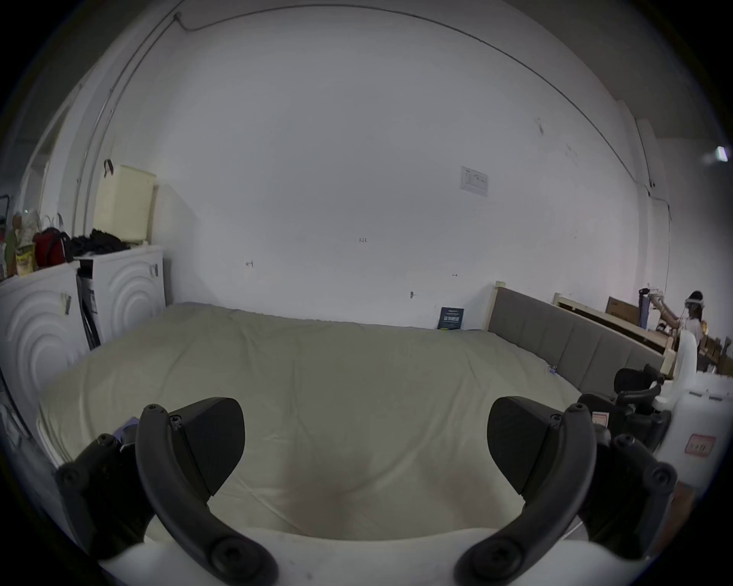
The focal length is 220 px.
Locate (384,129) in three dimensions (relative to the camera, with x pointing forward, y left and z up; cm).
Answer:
(106.1, -10.6, 99.0)

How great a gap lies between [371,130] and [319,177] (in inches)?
17.22

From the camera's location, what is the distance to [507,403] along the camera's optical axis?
0.229ft

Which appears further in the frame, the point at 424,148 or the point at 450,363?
the point at 424,148

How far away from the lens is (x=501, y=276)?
1.354 m

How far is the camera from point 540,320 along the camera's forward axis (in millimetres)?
882

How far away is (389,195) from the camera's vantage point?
1159 mm

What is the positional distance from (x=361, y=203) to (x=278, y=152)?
59.4 cm

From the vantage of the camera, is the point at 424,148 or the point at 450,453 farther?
the point at 424,148

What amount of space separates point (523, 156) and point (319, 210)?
158.6 centimetres

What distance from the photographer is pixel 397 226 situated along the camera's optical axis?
3.956ft

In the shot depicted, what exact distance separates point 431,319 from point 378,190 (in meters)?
0.861

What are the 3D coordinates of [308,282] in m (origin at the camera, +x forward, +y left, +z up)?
(1.212, 0.331, 0.065)

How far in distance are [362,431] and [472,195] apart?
1409 mm

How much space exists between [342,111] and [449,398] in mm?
1550

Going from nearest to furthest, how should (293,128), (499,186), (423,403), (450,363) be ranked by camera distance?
(423,403), (450,363), (293,128), (499,186)

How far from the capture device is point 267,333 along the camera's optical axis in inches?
34.94

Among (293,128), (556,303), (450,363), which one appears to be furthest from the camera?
(556,303)

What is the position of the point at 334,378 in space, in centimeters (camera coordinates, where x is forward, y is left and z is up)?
(66.5, 10.5, -27.4)

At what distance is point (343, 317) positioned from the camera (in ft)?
4.206

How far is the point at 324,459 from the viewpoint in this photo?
0.365m

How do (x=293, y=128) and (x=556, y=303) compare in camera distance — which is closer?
(x=293, y=128)

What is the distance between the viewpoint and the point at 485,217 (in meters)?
1.249
